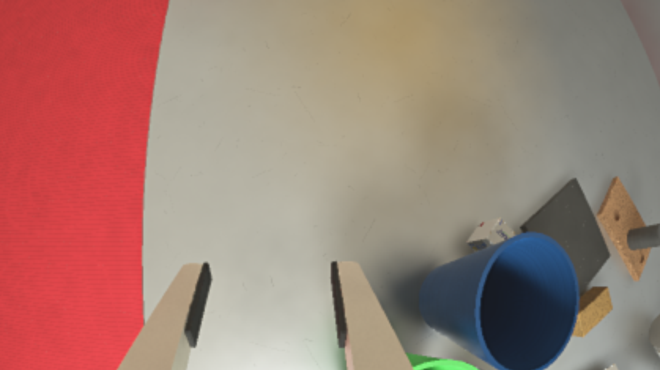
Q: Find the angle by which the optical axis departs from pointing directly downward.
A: 17°
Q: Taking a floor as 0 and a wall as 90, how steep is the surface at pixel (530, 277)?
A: 83°
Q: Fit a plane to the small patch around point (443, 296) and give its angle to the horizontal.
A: 83°
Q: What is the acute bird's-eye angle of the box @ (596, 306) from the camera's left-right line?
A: 23°
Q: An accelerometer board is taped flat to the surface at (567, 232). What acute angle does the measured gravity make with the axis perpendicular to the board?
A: 0°
